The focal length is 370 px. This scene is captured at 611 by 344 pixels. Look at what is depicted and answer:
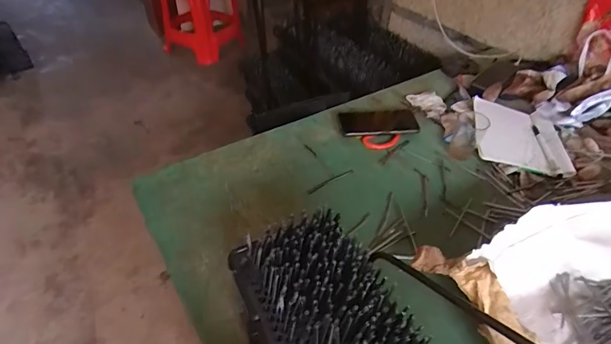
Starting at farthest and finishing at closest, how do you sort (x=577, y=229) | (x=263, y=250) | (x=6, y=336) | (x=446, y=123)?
(x=6, y=336) → (x=446, y=123) → (x=577, y=229) → (x=263, y=250)

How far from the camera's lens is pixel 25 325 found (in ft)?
3.690

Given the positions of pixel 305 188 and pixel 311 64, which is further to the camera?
pixel 311 64

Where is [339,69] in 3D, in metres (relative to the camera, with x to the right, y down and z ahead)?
(0.115, -0.347, 1.248)

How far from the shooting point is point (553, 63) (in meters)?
0.942

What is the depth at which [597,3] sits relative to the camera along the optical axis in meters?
0.881

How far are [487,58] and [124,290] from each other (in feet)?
4.296

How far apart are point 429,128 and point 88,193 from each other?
132.4cm

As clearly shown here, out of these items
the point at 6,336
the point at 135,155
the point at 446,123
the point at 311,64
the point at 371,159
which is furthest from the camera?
the point at 135,155

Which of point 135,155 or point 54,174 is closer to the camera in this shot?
point 54,174

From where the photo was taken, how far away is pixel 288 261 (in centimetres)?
40.5

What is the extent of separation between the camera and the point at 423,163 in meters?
0.710

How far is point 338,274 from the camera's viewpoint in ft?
1.290

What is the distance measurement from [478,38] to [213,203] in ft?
3.173

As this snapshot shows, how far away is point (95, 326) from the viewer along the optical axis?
3.592 feet

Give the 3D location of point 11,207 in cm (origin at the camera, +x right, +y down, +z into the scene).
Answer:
(-115.0, 13.9, 144.4)

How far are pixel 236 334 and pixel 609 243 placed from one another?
1.871 feet

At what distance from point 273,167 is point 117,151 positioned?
4.285 ft

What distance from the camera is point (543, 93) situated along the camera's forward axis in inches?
34.97

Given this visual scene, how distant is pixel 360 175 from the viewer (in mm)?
691

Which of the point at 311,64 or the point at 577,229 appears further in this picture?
the point at 311,64

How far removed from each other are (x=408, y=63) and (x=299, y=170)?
77.4cm

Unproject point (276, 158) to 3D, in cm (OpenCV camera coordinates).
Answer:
(-5.6, -2.6, 72.6)
